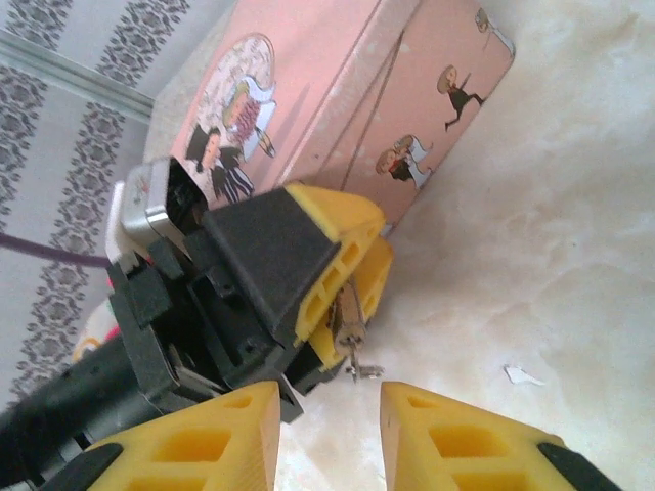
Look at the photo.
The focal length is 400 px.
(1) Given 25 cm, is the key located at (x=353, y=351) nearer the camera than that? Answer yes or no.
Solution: Yes.
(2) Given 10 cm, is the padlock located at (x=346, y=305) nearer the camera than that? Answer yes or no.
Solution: No.
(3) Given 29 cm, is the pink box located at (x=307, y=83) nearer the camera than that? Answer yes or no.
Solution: Yes.
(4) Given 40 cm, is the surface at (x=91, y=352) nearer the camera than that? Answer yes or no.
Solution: Yes.
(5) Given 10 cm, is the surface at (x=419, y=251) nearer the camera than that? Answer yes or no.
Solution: No.
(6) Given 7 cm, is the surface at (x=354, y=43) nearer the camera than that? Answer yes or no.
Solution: No.
